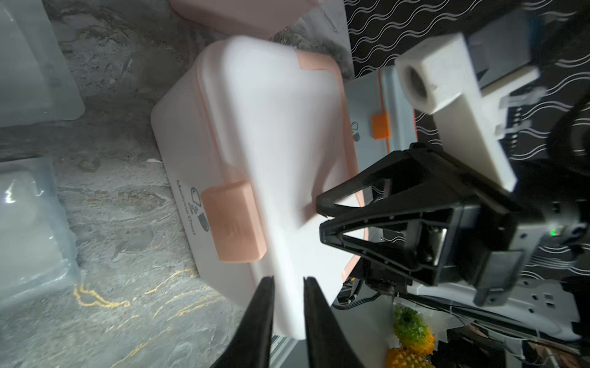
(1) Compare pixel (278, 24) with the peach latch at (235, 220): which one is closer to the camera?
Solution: peach latch at (235, 220)
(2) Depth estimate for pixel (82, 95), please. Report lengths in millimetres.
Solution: 180
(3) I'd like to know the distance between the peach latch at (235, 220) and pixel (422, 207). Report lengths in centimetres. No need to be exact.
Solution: 11
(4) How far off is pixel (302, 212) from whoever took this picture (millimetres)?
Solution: 160
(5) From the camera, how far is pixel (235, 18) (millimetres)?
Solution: 262
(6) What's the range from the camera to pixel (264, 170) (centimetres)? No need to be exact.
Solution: 14
